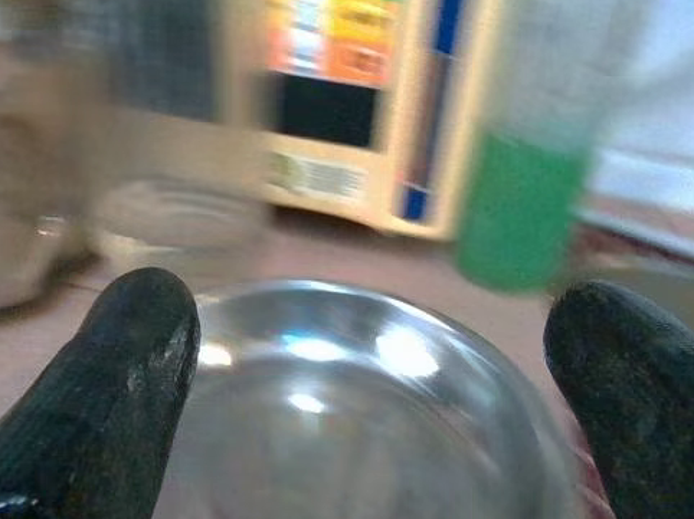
### I'd like to know how much farther point [277, 38] is than point [604, 444] from where the camera is. Reply in plain English.
20.6 cm behind.

### I'd like to know how much farther point [271, 114] is than point [128, 391] from where the camera is. Reply in plain English.
24.1 cm behind.

### I'd like to know how much farther point [117, 233] is than point [632, 513] from where the camera is. Reply in plain English.
20.3 cm behind.

### Determine the distance from point [277, 38] to point [117, 233]. Reply in plain English.
Straight line: 12.5 cm.

### what depth is point [611, 311] at
Reply in plain English.
Around 8.6 cm.

